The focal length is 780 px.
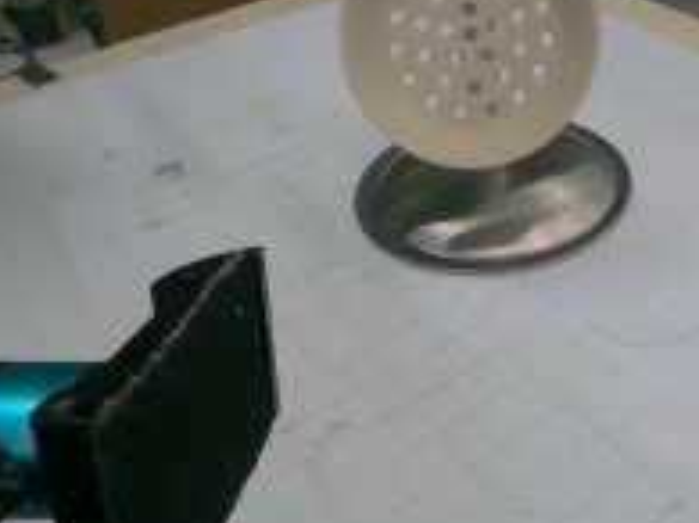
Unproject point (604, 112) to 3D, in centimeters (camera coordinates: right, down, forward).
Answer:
(15.4, -9.1, 45.4)

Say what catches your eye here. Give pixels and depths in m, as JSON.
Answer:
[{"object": "perforated bowl", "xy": [464, 30], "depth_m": 0.349}]

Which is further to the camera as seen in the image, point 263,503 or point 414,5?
point 414,5

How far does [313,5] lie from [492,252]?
0.420 m

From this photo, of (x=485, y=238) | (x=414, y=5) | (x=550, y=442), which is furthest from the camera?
(x=485, y=238)

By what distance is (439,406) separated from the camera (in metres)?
0.304

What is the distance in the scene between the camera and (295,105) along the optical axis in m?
0.526

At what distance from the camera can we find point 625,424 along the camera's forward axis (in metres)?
0.277

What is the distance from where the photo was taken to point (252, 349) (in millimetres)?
96

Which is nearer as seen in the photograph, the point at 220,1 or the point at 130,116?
the point at 130,116

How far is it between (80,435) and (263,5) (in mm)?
706

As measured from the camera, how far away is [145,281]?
40.6 centimetres

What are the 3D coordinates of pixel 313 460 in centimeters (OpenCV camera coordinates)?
(-1.2, 7.4, 29.7)

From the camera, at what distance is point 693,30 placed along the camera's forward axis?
20.43 inches

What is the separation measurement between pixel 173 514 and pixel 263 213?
361mm

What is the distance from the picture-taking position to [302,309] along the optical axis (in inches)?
14.36

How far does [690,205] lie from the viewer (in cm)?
36.8

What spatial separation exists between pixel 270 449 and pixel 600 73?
1.087 ft
